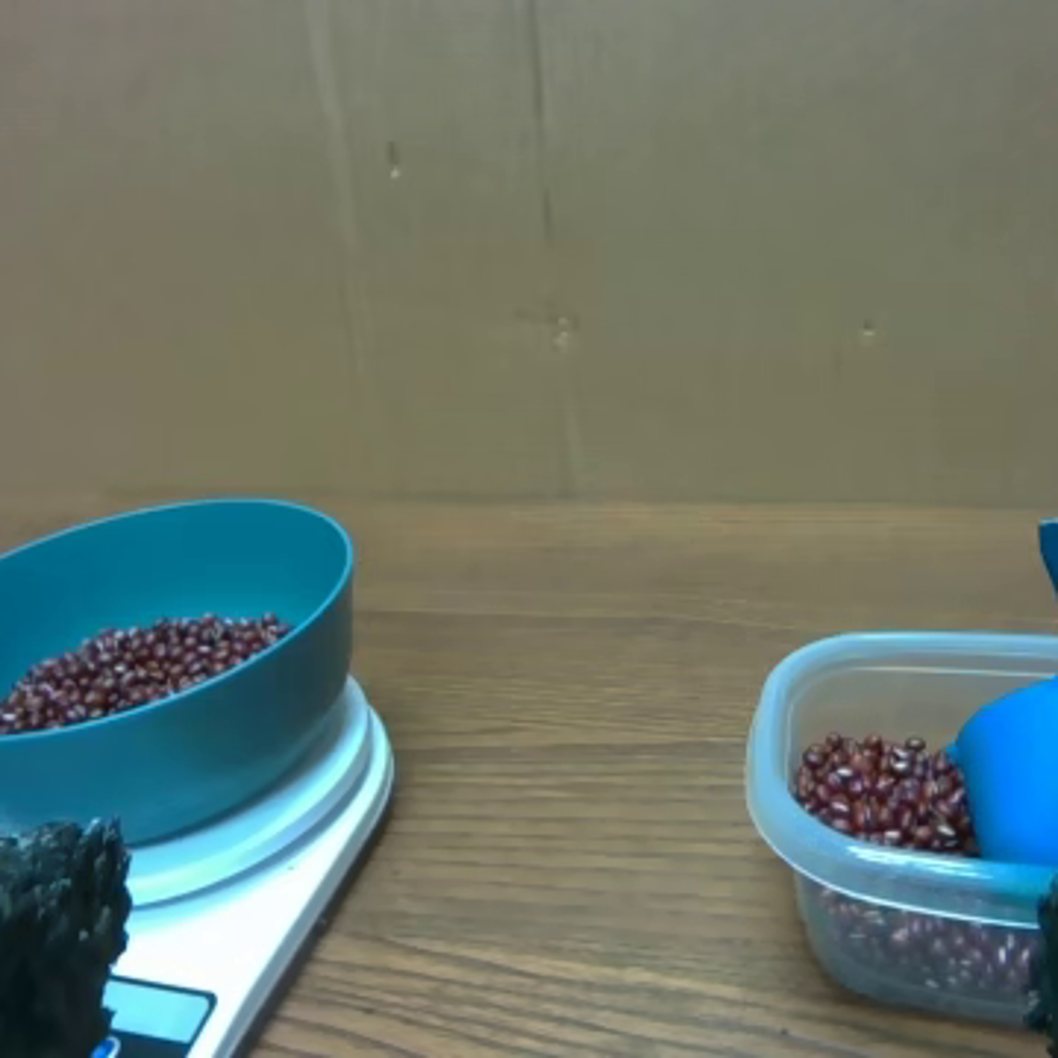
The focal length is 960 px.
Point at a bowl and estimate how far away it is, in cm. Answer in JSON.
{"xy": [157, 765], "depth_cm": 29.1}
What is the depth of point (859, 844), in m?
0.250
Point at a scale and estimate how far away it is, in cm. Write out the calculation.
Pixel: (236, 883)
Endpoints: (177, 835), (319, 930)
Apparent size = √((319 − 177)² + (930 − 835)²) = 171 px
Actual size ≈ 5.7 cm
Distance from the camera = focal length × actual size / apparent size = 960 × 5.7 / 171 = 32.0 cm
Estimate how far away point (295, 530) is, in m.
0.404
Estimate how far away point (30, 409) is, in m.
0.731
